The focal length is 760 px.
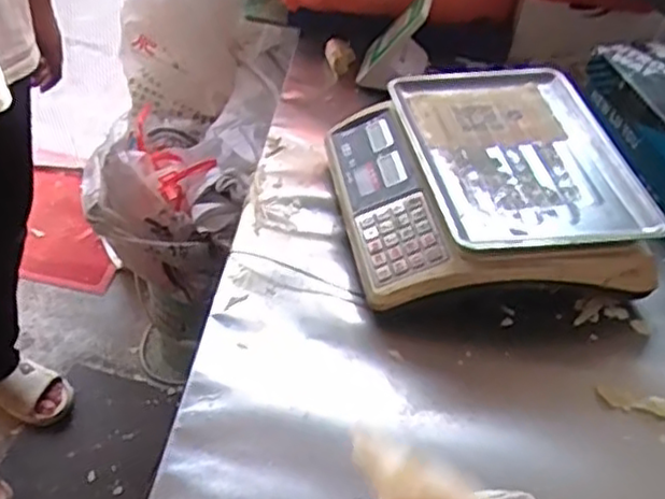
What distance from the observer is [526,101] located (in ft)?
3.386

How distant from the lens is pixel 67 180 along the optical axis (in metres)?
2.230

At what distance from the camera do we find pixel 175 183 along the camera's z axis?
4.404 ft

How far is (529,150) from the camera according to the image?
0.942m

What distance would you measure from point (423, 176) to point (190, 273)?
0.631 meters

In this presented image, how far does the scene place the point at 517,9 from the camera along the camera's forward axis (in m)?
1.281

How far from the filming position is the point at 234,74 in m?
1.581

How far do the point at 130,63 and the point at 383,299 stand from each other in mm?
959

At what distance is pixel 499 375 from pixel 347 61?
2.070ft

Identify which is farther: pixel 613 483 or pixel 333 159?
pixel 333 159

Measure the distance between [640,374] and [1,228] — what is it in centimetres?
89.9

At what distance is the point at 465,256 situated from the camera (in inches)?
31.53

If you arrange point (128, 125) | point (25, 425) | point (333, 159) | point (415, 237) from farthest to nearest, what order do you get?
point (25, 425) > point (128, 125) > point (333, 159) > point (415, 237)

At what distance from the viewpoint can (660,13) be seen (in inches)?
47.60

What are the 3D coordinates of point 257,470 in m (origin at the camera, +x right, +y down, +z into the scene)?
(-0.069, 0.205, 0.696)

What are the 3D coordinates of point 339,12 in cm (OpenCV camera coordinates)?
(1.1, -39.1, 125.9)

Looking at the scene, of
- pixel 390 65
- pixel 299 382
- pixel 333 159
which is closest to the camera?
pixel 299 382

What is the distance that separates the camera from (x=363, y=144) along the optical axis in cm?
101.0

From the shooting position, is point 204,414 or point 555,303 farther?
point 555,303

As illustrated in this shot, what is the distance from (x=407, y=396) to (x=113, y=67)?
87.48 inches

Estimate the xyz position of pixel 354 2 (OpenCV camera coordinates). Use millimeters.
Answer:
(37, -412, 1275)

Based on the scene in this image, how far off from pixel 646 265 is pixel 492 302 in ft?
0.570

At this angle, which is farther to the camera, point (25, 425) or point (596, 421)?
point (25, 425)
